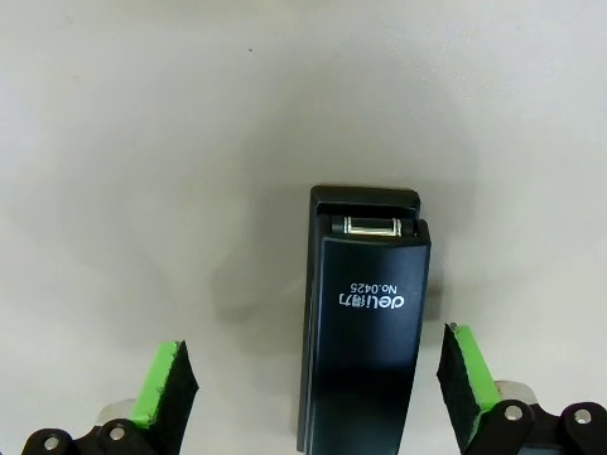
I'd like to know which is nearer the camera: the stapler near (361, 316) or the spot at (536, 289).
the stapler near (361, 316)
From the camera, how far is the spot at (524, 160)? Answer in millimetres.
135 millimetres
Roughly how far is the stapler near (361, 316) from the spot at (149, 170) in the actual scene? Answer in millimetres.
80 millimetres
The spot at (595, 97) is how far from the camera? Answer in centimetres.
12.4 centimetres
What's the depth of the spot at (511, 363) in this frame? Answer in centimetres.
17.3 centimetres
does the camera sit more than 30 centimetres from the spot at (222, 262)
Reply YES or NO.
NO
